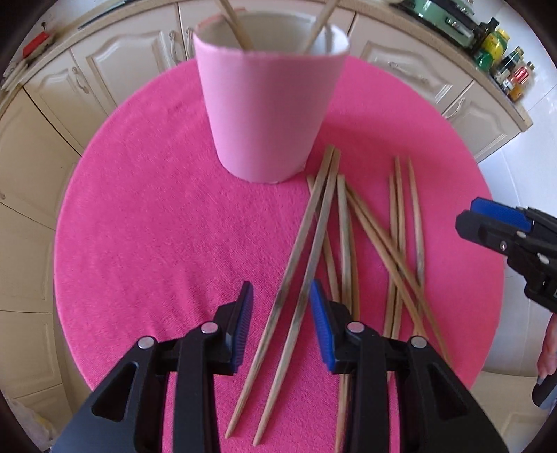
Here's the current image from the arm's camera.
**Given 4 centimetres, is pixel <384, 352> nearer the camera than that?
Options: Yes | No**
No

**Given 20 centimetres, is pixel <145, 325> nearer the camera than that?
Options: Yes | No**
Yes

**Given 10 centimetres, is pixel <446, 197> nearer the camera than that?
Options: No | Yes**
No

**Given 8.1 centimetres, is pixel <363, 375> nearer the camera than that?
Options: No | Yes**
Yes

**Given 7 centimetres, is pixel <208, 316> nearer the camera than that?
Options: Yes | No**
No

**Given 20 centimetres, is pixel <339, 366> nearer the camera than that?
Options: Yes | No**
Yes

